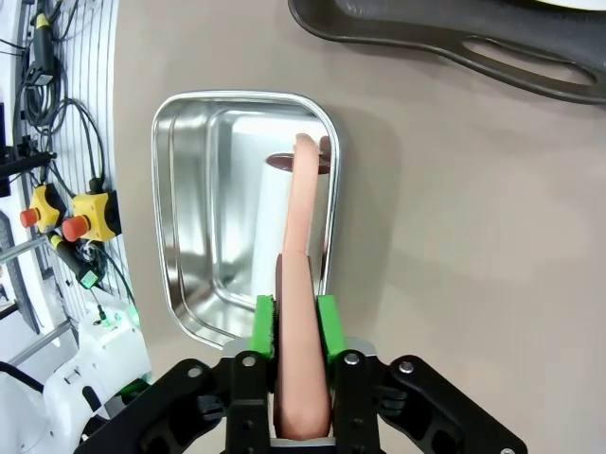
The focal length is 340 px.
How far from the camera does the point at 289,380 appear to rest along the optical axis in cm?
10.8

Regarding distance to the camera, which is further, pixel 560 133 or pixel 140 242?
pixel 140 242

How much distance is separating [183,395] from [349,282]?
0.571 ft

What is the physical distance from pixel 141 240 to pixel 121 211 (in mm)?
39

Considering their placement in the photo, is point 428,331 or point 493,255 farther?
point 428,331

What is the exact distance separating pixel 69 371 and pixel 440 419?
648 millimetres

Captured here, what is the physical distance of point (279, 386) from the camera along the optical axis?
0.108 metres

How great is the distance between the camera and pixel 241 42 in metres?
0.219

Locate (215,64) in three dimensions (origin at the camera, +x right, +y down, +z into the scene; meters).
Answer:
(-0.067, -0.128, 0.233)

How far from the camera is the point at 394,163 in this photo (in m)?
0.210

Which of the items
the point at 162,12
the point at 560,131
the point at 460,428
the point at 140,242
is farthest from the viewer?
the point at 140,242

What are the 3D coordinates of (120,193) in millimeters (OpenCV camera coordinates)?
(-188, -42, 318)

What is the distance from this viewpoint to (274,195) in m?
0.195

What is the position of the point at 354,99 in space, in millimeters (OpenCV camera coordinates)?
(32, -85, 205)

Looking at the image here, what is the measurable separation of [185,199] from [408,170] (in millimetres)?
160

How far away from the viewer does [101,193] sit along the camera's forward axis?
20.85 inches

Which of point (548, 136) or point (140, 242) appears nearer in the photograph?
point (548, 136)

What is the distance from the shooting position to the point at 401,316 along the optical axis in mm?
243

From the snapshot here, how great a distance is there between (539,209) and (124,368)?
27.45 inches

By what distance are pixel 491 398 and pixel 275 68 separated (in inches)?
12.18

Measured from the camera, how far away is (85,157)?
1.776 ft

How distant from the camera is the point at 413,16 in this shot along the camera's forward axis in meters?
0.171

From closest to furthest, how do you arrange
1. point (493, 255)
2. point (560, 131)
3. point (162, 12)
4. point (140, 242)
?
point (560, 131) < point (493, 255) < point (162, 12) < point (140, 242)
